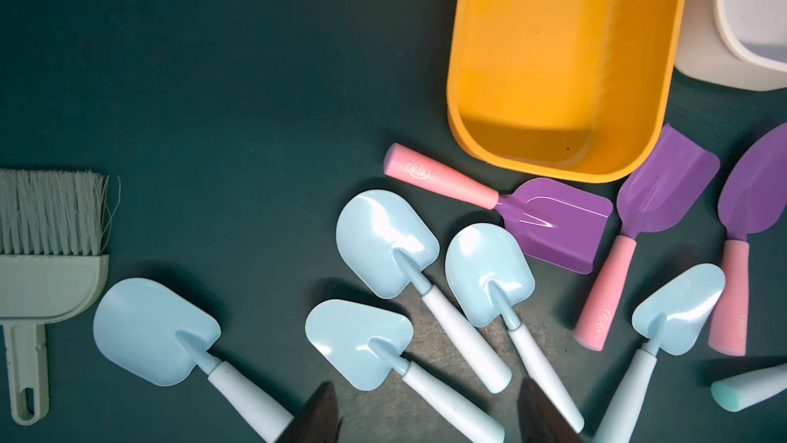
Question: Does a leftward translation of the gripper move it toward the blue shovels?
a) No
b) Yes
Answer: b) Yes

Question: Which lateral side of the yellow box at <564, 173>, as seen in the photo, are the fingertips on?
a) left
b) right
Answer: a) left

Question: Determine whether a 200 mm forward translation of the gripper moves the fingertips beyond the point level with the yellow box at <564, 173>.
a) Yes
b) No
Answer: a) Yes

